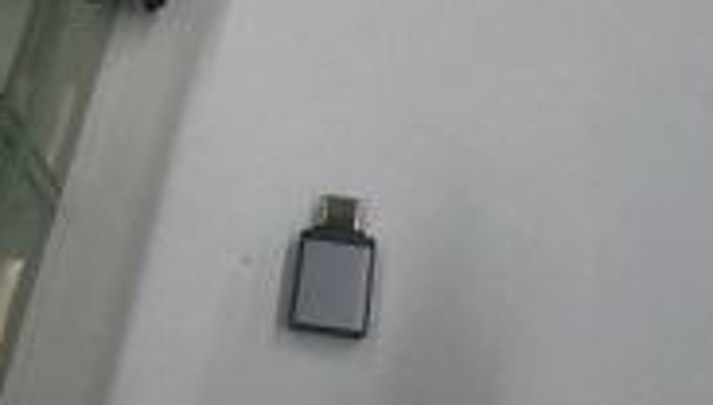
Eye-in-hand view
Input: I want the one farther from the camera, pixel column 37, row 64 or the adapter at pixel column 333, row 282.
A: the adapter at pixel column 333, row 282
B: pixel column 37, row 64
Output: A: the adapter at pixel column 333, row 282
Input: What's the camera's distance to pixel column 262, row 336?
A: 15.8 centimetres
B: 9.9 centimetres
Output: A: 15.8 centimetres
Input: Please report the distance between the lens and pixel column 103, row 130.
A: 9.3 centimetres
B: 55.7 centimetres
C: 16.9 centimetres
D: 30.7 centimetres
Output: C: 16.9 centimetres
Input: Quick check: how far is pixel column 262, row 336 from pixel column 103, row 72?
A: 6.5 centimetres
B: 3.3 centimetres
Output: A: 6.5 centimetres
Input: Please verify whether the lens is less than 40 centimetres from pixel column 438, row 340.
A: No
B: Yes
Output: B: Yes
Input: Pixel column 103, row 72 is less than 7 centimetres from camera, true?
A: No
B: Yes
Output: A: No
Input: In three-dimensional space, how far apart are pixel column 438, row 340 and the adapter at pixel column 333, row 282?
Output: 2.3 centimetres
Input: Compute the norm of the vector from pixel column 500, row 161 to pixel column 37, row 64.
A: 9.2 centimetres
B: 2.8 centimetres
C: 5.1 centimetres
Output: A: 9.2 centimetres
